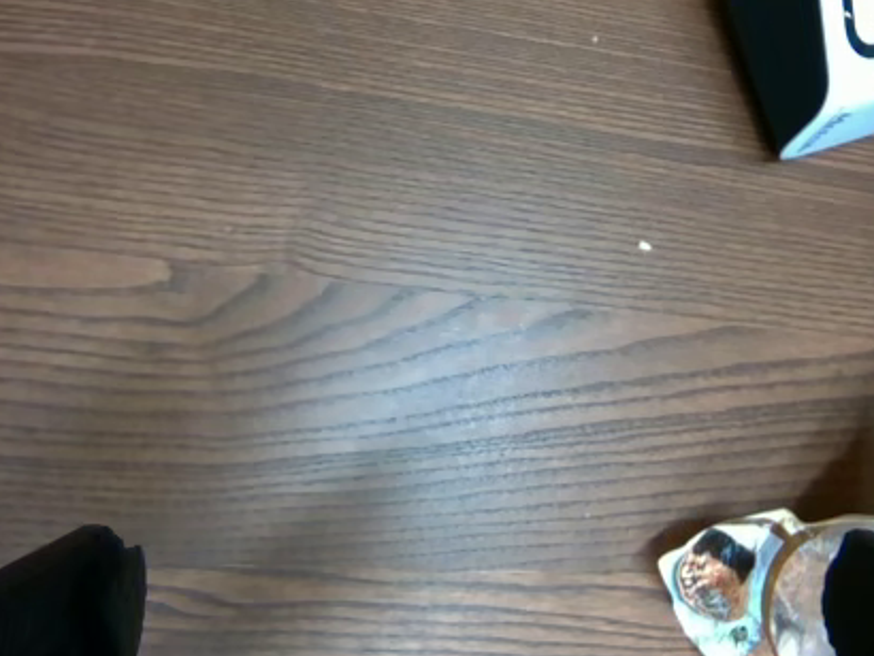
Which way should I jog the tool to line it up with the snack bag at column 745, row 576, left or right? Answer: right
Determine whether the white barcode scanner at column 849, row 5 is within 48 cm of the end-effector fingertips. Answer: yes
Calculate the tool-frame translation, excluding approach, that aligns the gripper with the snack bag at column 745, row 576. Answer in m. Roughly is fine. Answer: 0.12 right, 0.16 down
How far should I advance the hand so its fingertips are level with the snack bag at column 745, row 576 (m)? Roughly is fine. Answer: 0.15
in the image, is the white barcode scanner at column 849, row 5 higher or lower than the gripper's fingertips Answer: higher
